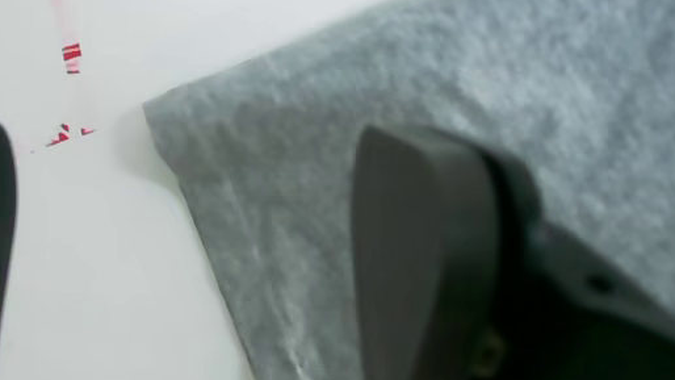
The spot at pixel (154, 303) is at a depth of twelve inches.
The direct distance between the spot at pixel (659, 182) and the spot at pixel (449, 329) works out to eight inches.
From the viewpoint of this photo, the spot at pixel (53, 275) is twelve inches away.
